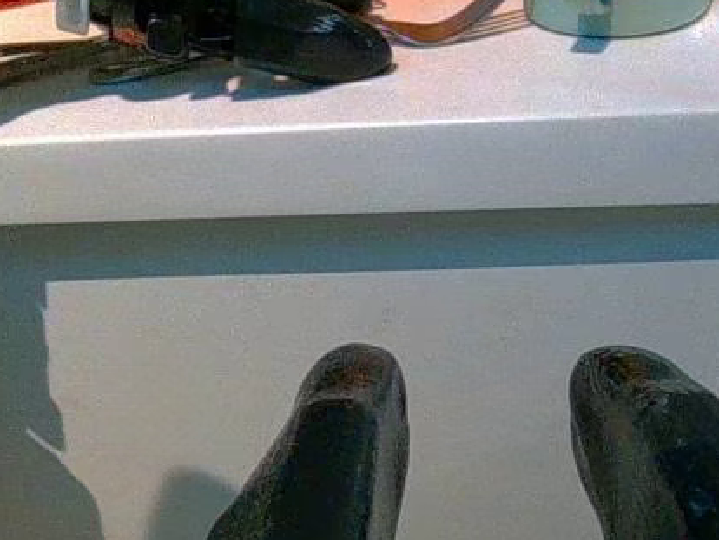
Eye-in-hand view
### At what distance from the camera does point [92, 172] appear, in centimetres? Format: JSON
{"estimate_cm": 26.0}

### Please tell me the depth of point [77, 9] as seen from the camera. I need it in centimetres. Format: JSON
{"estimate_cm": 24.2}

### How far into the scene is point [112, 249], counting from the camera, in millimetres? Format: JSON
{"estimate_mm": 296}

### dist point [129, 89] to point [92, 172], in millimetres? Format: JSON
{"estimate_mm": 43}

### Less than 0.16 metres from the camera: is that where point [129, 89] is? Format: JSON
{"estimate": false}

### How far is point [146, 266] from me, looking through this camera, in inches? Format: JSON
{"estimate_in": 11.8}

